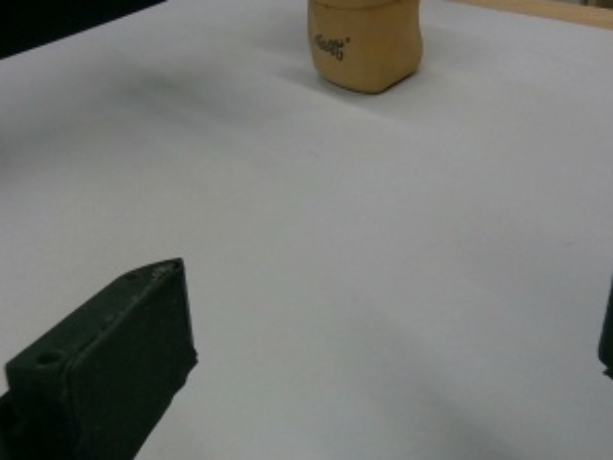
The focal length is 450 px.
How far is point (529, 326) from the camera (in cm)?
16.9
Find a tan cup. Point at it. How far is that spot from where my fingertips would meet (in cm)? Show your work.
Where the fingertips would meet: at (389, 273), depth ≈ 11.2 cm
Tan cup: at (366, 36), depth ≈ 29.0 cm
Forward = object depth - fingertip depth = 29.0 - 11.2 = 17.8 cm
Right of the fingertips ≈ -0.1 cm
Down from the fingertips ≈ -14.3 cm
Straight-line distance = √(forward² + right² + down²) = √(17.8² + (-0.1)² + (-14.3)²) = 22.8 cm
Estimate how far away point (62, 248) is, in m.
0.243
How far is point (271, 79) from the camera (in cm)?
36.2
